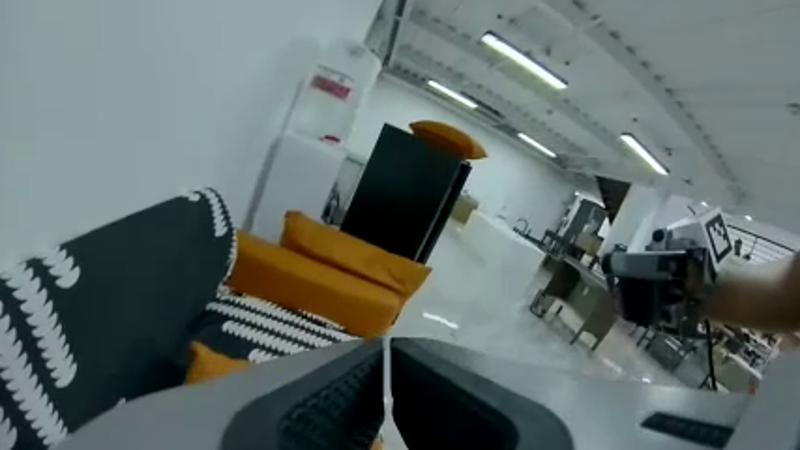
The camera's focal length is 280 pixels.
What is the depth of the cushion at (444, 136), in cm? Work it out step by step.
Real size ≈ 33.5 cm
Endpoints: (414, 122), (485, 155)
Apparent size = sqrt((485 - 414)^2 + (155 - 122)^2) = 78 px
Depth = focal length * real size / apparent size = 280 * 33.5 / 78 = 120.3 cm
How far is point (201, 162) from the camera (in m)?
0.590
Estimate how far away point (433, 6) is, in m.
2.745
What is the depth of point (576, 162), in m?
4.400
